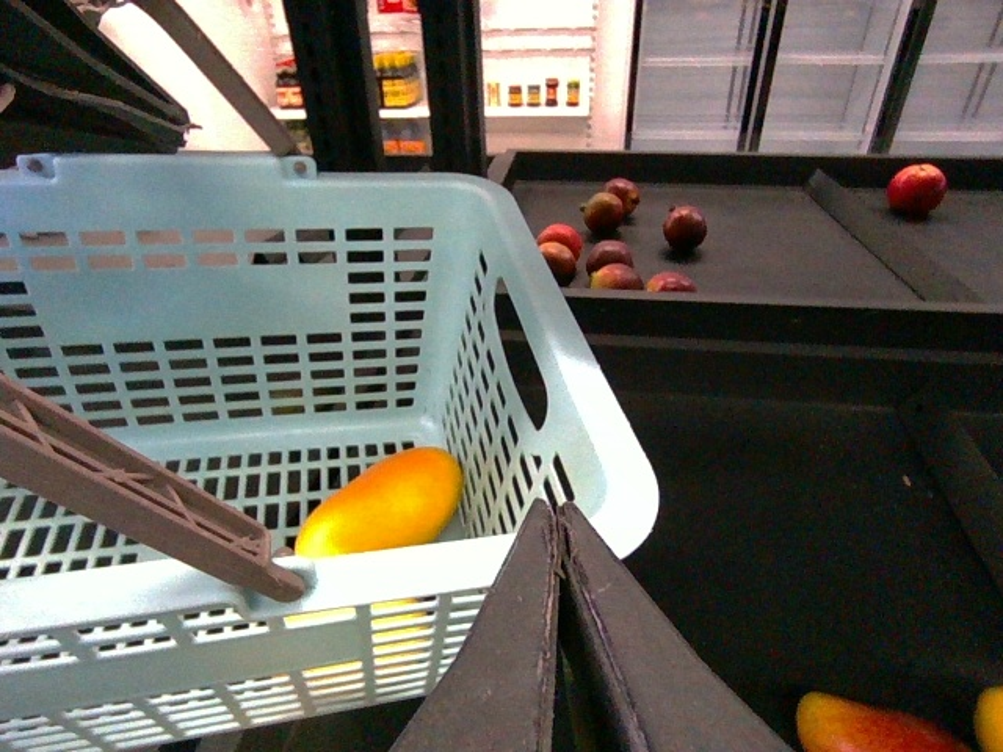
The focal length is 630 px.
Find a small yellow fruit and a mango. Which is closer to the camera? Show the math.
Small yellow fruit: at (401, 502), depth ≈ 37.3 cm
Mango: at (834, 724), depth ≈ 43.7 cm
Compare the depths: 37.3 < 43.7
Closer to the camera: small yellow fruit
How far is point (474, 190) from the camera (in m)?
0.386
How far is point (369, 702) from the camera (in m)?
0.298
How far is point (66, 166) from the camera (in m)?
0.333
